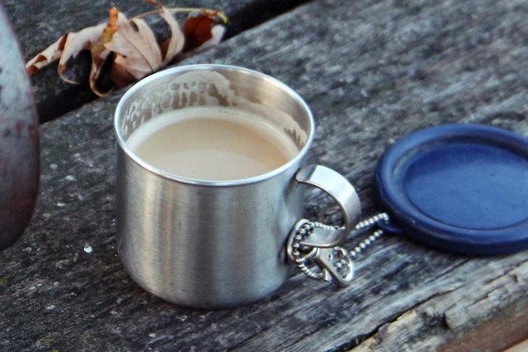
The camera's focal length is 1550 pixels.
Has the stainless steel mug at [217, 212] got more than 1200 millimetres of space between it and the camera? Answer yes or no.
No

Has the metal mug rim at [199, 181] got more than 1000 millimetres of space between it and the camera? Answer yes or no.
No

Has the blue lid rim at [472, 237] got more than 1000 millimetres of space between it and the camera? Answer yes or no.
No

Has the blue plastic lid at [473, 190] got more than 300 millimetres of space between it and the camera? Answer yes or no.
Yes

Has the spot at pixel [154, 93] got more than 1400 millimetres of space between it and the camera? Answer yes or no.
No

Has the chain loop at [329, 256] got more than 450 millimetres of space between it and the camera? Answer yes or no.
Yes

